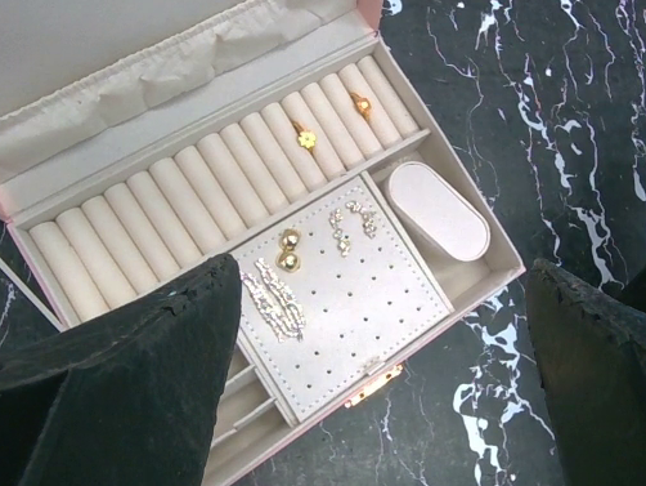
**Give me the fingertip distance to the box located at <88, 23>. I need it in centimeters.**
17.3

